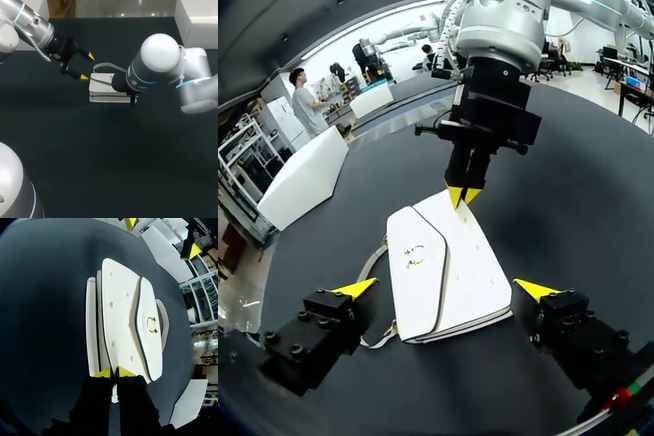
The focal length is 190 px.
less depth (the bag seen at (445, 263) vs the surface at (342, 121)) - The bag seen at (445, 263).
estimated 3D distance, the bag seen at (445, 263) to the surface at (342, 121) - 5592 mm.
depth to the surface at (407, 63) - 3561 mm.
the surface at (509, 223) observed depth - 287 mm.
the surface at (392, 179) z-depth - 487 mm.
